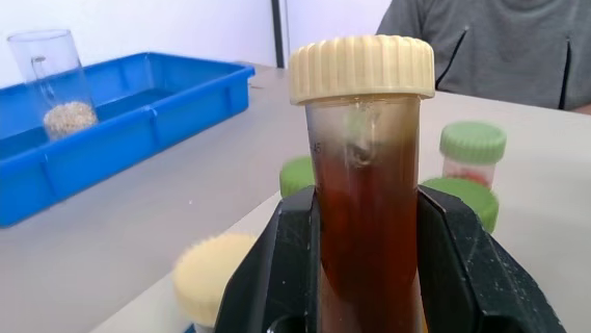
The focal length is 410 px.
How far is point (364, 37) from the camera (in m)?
0.08
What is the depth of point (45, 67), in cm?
44.4
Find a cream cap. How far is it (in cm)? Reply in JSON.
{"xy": [370, 63], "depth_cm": 7.7}
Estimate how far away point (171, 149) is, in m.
0.47
